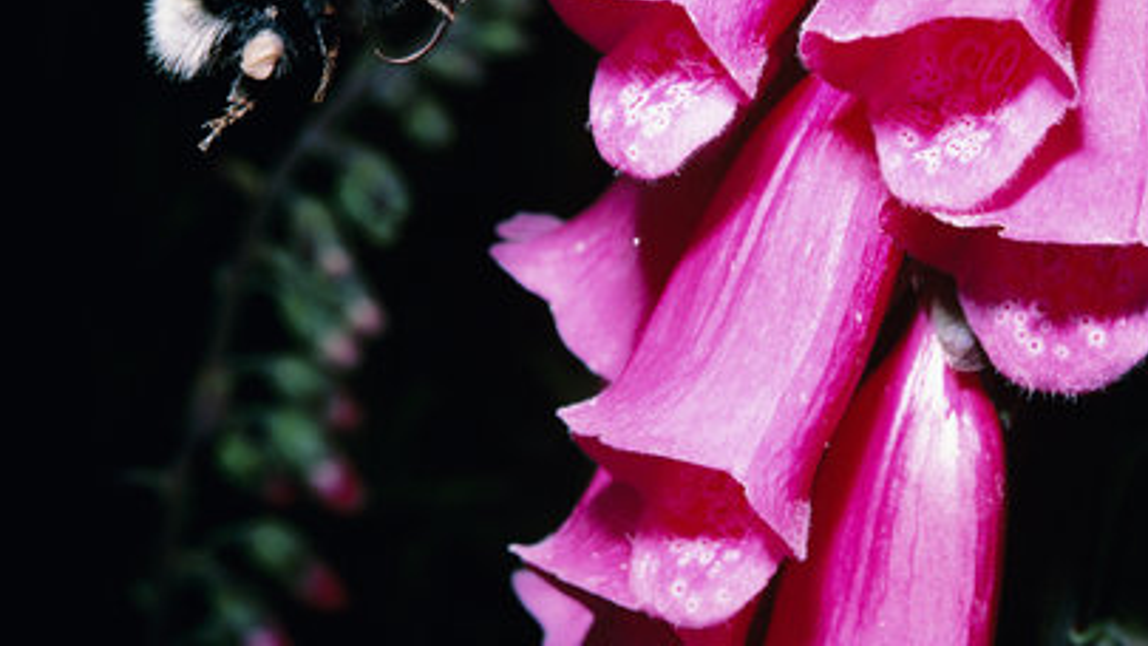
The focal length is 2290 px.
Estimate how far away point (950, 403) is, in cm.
16.3
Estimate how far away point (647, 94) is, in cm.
15.9
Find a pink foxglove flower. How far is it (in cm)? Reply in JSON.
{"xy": [741, 369], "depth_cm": 15.8}
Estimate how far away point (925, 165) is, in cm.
15.3
